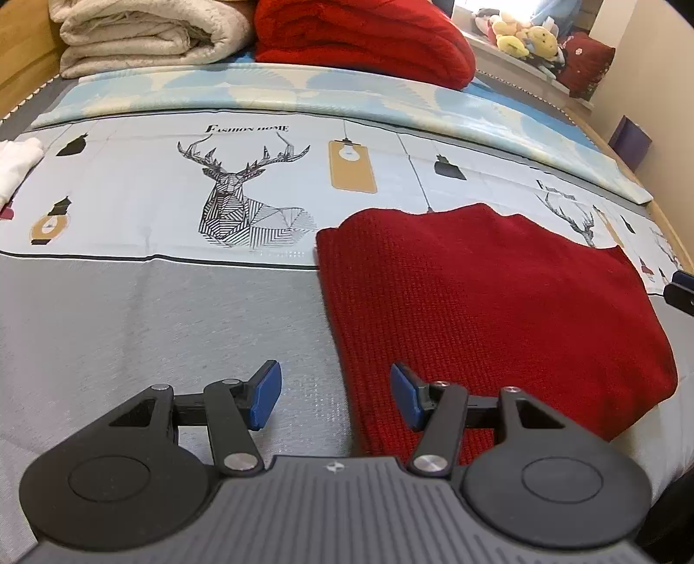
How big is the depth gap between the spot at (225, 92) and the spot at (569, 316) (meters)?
0.190
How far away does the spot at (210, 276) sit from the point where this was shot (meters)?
0.284
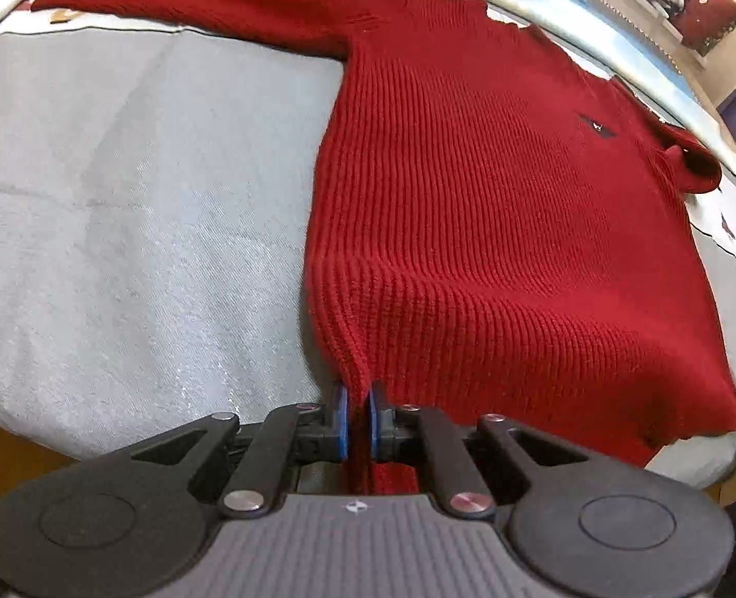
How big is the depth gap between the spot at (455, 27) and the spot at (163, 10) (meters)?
0.105
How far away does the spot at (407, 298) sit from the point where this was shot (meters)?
0.162
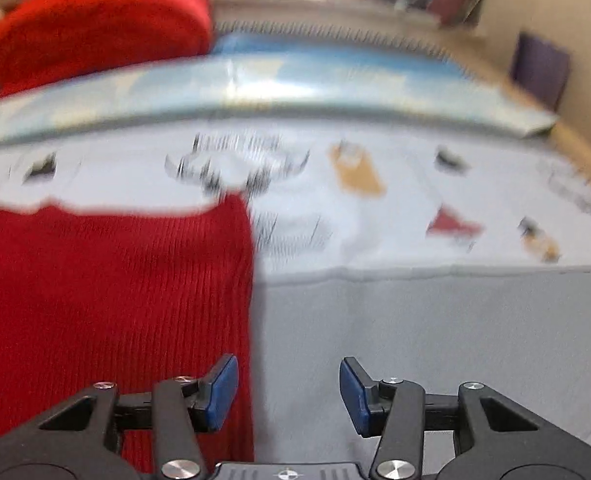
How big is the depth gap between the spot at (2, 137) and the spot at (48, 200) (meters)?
0.110
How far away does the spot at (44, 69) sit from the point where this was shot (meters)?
0.654
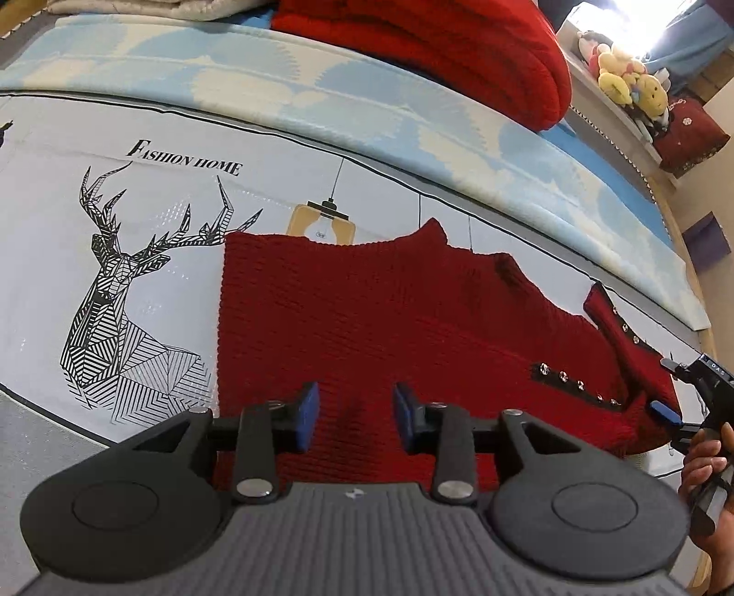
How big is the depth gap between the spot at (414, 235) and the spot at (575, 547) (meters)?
0.270
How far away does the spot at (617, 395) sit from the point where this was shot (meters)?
0.361
